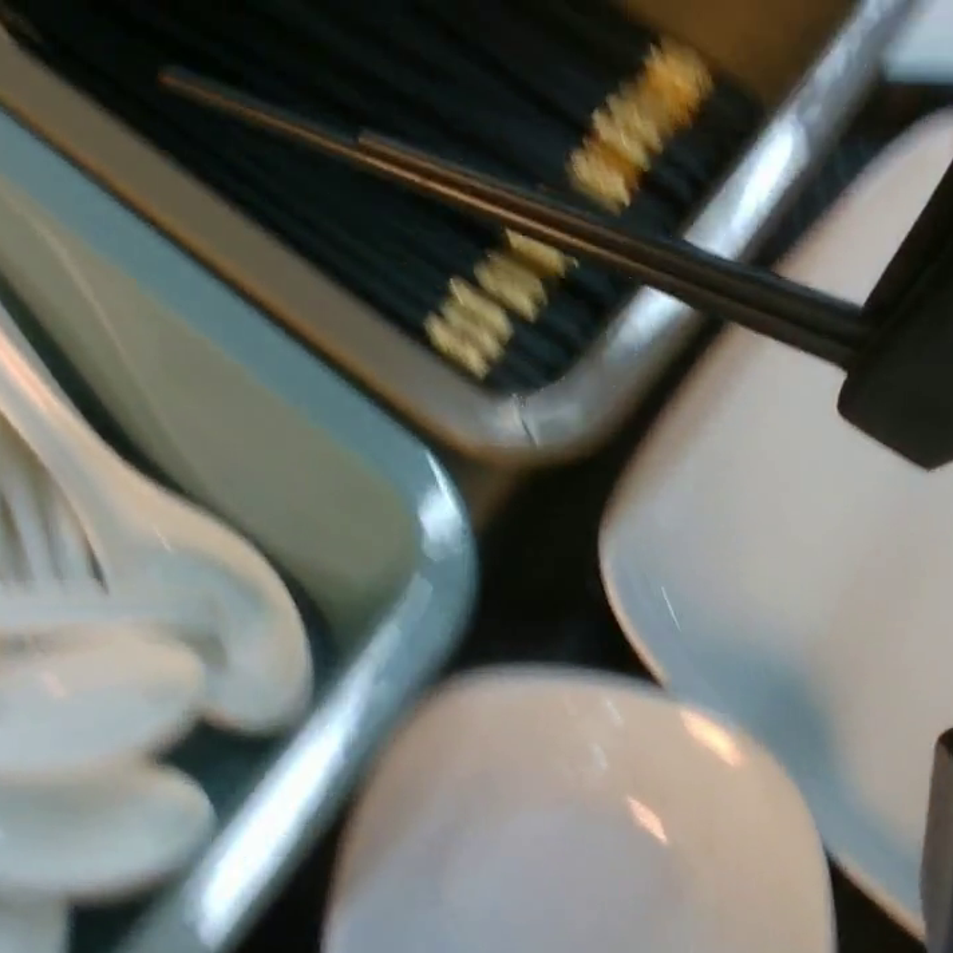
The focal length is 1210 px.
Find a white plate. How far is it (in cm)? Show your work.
Location: (585, 831)
Opposite edges: (352, 816), (809, 816)
Size in pixels = 809 - 352 = 457 px
True size ~ 11.9 cm
Distance = focal length * true size / size in pixels = 1210 * 11.9 / 457 = 31.5 cm
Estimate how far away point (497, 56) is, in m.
0.410
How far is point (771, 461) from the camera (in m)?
0.377
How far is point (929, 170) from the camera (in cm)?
41.7
